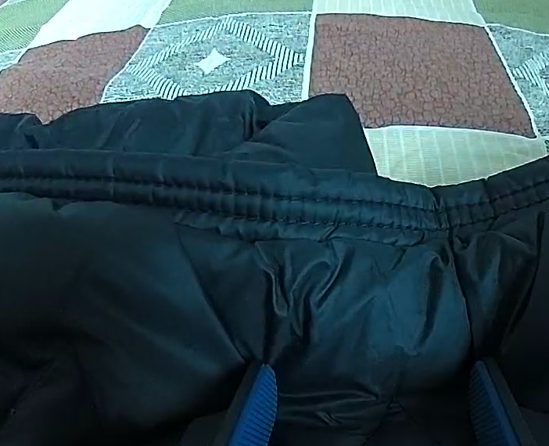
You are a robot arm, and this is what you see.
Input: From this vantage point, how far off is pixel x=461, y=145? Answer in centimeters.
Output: 17.0 cm.
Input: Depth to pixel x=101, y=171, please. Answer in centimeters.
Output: 12.6 cm.
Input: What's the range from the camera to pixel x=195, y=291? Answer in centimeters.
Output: 10.6 cm.
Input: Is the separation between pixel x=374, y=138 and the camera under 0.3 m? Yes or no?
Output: Yes.
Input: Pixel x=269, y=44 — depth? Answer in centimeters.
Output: 23.6 cm.
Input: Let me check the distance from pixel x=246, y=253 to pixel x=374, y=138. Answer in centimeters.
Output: 8.6 cm.
